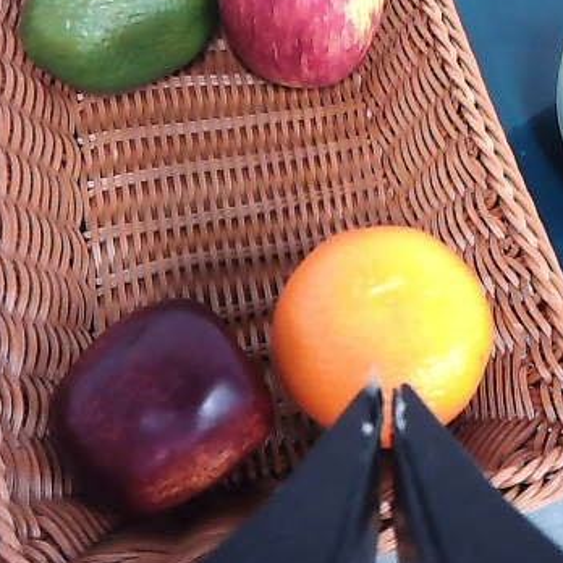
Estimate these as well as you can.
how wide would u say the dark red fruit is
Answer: 6.1 cm.
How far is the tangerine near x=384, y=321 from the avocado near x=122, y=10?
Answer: 16.4 cm.
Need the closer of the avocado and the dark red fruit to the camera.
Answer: The dark red fruit.
